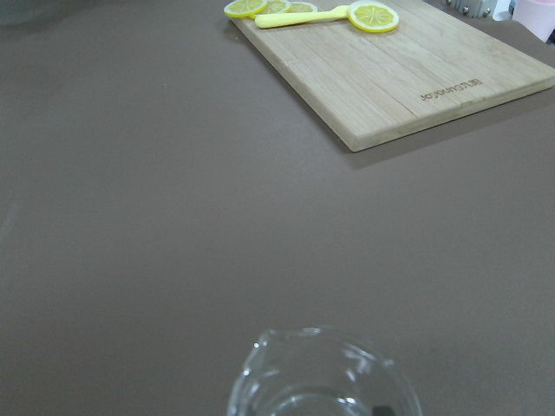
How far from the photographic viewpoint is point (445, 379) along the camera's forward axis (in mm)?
217

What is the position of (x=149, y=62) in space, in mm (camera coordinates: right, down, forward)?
(-152, -170, 474)

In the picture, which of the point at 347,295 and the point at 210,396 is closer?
the point at 210,396

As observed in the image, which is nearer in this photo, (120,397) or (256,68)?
(120,397)

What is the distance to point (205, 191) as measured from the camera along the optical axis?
0.322m

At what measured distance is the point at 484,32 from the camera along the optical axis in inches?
19.06

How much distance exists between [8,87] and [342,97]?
1.206 feet

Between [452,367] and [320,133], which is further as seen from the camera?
[320,133]

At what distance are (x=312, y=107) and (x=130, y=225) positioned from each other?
204 millimetres

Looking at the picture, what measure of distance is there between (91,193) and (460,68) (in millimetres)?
372

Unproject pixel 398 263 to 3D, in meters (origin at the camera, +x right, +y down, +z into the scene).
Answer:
(0.080, 0.038, 0.269)

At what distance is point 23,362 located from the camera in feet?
0.752

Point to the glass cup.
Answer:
[321, 381]

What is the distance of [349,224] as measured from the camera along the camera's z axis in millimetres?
294

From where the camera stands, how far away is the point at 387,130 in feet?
1.131

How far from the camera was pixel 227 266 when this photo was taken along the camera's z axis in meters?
0.271

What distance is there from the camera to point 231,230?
0.293 m

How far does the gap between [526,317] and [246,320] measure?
0.552 ft
